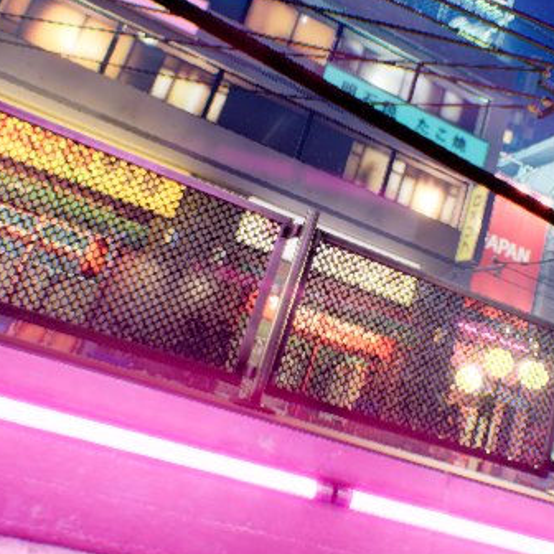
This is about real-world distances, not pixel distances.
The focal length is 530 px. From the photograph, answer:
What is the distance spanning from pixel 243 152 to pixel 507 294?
10.4 meters

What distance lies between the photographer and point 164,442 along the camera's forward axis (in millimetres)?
2620

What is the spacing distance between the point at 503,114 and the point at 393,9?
490cm

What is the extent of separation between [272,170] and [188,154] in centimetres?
226

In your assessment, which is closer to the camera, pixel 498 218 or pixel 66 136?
pixel 66 136

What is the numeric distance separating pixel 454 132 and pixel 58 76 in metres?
11.2

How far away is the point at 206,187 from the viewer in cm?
347

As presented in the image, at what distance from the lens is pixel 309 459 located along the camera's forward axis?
3010mm

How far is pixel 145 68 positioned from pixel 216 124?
2458 mm

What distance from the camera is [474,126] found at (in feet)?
55.4

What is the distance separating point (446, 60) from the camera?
16.0 metres

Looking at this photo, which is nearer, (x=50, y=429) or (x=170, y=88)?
(x=50, y=429)

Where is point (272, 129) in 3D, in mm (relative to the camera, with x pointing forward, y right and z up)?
(14985, -84, 4294)

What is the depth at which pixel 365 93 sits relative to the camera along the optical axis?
1505 cm

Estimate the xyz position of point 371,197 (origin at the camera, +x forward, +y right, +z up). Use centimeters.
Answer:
(1495, 277, 235)

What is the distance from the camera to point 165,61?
14.3 metres

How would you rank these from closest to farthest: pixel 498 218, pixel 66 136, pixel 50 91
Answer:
pixel 66 136
pixel 50 91
pixel 498 218

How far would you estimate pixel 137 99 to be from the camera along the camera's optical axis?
13366mm

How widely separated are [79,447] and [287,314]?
135 centimetres

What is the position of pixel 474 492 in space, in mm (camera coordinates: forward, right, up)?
(3275, 1223, -1313)

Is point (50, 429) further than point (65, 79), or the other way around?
point (65, 79)

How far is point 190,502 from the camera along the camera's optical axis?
2.83 meters

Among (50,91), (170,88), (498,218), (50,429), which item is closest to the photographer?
(50,429)
